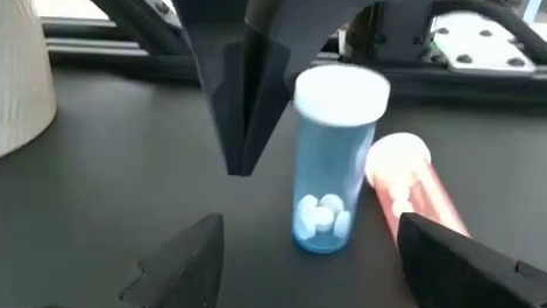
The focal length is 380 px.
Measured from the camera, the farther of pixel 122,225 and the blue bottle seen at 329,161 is pixel 122,225.
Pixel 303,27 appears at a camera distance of 11.6 cm.
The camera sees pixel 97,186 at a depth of 16.4 cm.
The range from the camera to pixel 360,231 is 14.5 cm.
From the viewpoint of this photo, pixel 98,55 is 24.7 cm away.
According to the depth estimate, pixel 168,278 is 6.6 cm from the camera.
